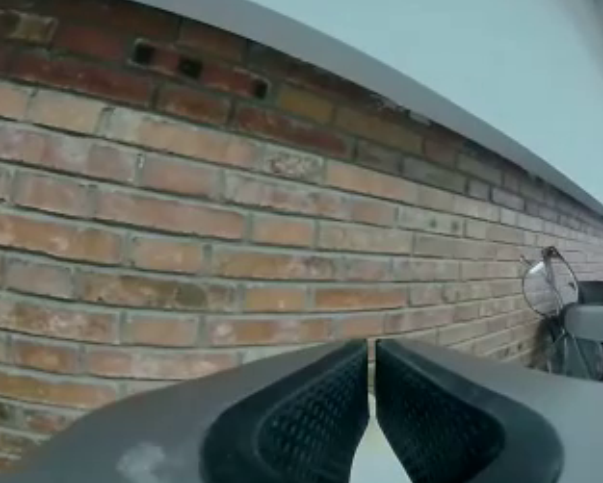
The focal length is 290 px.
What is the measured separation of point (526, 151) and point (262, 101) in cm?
66.3

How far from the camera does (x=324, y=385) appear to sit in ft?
0.29

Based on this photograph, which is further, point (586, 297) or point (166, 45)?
point (586, 297)

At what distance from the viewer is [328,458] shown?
8.8 centimetres

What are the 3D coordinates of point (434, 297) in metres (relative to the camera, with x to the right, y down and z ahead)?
(0.317, 0.144, 0.660)

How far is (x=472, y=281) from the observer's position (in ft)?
2.35

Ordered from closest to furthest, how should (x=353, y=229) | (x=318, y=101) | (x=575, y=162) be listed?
(x=318, y=101) < (x=353, y=229) < (x=575, y=162)

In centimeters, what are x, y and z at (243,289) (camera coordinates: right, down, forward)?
(-9.4, 7.9, 48.3)

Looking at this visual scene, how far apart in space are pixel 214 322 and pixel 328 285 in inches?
8.17

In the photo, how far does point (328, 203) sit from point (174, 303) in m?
0.30

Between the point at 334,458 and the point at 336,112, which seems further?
the point at 336,112

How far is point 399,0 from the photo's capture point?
0.38 m

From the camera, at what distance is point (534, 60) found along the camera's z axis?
0.58 meters

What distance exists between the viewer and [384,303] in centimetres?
59.9

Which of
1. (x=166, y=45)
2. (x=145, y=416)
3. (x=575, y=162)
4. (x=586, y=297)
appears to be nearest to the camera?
(x=145, y=416)

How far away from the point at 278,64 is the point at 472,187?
1.914 ft

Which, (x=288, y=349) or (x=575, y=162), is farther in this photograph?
(x=575, y=162)

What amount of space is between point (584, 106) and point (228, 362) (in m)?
1.53

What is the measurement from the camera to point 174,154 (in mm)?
420

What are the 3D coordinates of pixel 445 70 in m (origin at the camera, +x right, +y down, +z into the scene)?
(0.259, -0.316, 0.433)

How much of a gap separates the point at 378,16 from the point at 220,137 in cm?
32.0

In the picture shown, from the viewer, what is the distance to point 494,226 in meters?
0.74

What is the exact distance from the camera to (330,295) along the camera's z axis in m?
0.55
